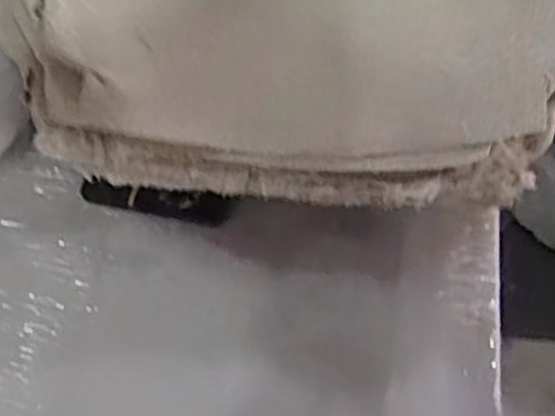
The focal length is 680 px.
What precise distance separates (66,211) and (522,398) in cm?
100.3

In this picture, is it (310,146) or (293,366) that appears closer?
(310,146)

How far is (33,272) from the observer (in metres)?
0.718

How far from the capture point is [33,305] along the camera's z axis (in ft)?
2.319

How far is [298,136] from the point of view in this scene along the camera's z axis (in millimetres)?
570

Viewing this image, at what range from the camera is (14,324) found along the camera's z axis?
701mm

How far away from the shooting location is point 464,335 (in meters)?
0.673

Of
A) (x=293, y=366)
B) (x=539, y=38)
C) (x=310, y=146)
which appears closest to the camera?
(x=539, y=38)

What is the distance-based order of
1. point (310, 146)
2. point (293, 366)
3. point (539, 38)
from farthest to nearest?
1. point (293, 366)
2. point (310, 146)
3. point (539, 38)

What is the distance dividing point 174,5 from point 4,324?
0.377 meters

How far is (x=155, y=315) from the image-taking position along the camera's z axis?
27.22 inches

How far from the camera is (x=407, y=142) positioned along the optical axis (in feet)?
1.798

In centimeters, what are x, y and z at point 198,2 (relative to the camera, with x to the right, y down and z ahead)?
(-6.7, -17.4, 57.4)

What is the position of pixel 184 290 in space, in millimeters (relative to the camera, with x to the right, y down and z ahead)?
(-96, 84, 698)

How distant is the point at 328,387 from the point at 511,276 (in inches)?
33.52

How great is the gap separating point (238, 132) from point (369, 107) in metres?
0.109

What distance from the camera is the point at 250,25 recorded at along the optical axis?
0.582 meters

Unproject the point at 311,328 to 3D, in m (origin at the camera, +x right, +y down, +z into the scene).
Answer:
(0.032, 0.117, 0.672)

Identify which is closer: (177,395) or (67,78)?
(67,78)

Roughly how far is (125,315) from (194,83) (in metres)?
0.264

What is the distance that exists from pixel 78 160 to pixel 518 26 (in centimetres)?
37.3

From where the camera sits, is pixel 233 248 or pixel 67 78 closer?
pixel 67 78
